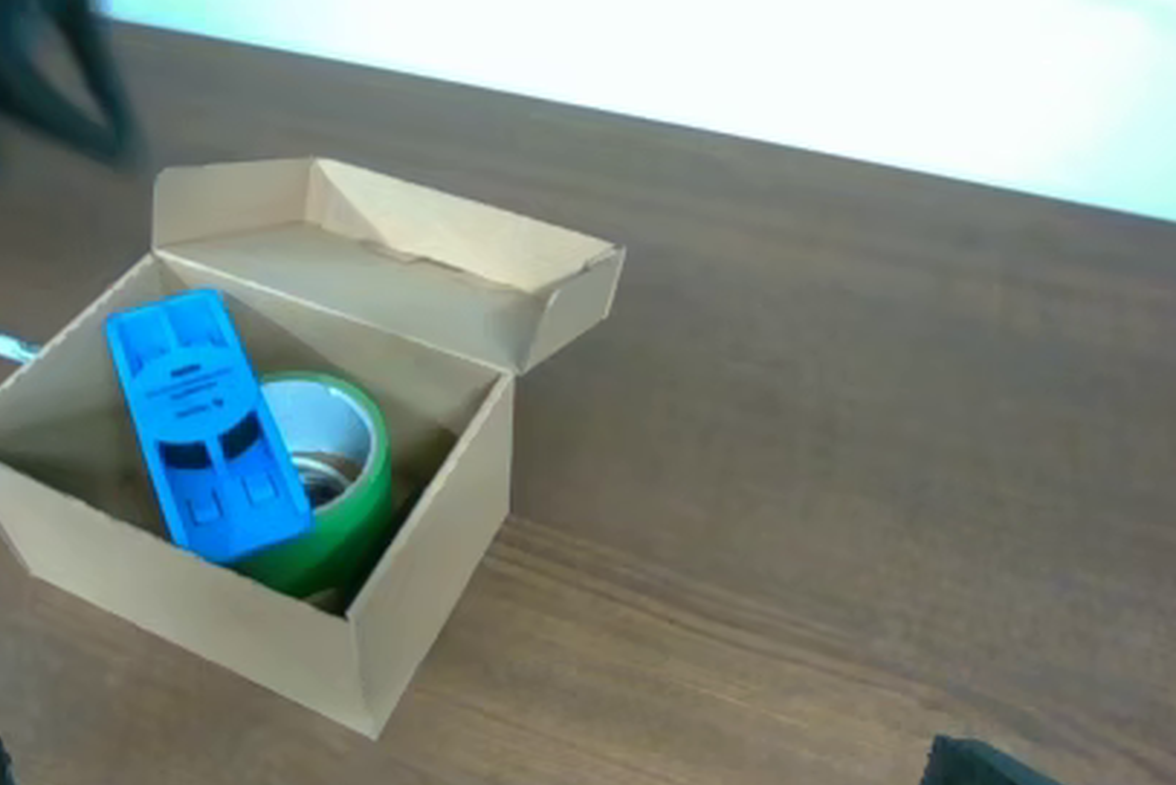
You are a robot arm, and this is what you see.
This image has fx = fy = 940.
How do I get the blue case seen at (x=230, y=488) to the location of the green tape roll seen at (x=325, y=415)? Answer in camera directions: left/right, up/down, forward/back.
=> right: 1.1 inches, then up: 1.2 inches, then forward: 2.2 inches
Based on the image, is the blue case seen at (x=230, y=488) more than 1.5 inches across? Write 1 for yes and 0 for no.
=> 1
